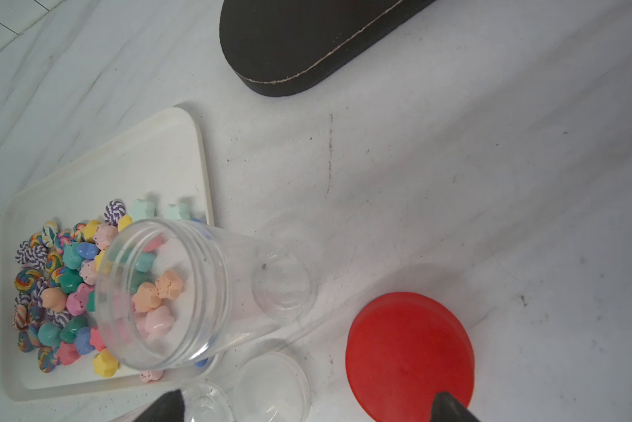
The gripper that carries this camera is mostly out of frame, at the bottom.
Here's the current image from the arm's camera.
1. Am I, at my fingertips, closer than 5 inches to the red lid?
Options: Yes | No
Yes
